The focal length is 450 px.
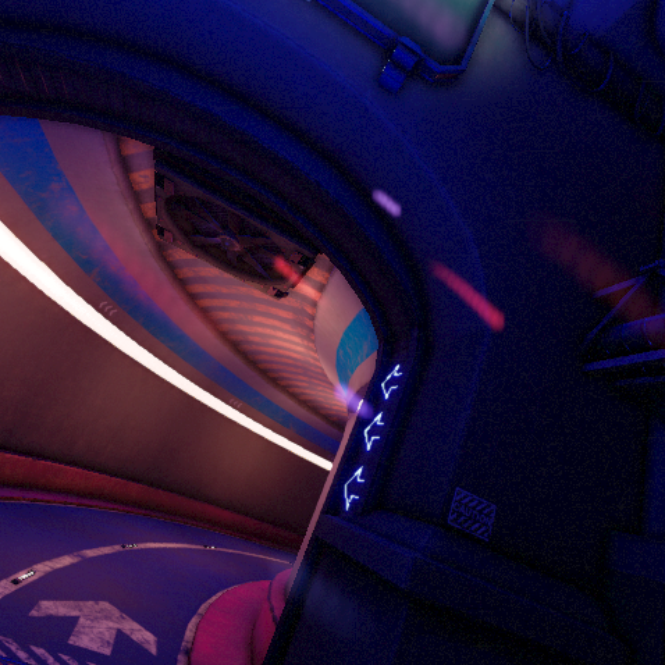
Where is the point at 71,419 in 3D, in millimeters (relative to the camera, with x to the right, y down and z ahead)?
(-13709, 4431, 25722)

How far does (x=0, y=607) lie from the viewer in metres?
11.2

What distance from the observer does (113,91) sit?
37.0 ft

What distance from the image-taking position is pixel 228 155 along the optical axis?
12.6 m

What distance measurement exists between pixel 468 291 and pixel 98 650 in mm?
11269

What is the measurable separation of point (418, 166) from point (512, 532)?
24.9 ft

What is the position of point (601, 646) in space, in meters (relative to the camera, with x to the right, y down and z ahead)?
(4.40, 5.05, 7.40)

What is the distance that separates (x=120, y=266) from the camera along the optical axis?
71.4 ft

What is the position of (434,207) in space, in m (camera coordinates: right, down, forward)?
(2.39, -2.91, 9.90)

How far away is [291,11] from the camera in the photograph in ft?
29.8

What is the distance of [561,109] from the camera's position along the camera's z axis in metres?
11.4

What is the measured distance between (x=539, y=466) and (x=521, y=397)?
1333 mm

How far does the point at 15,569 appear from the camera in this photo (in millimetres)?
13609

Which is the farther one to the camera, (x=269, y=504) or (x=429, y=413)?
(x=269, y=504)

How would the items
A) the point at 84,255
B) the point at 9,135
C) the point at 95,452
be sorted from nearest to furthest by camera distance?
1. the point at 9,135
2. the point at 84,255
3. the point at 95,452

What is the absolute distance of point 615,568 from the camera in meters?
8.36

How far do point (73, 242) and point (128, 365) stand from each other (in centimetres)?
1087

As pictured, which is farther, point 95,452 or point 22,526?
point 95,452

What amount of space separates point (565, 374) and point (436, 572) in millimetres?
5038

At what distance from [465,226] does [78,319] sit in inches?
816

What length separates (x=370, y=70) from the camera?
9.44 m

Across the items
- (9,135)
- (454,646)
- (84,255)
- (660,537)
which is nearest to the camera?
(454,646)
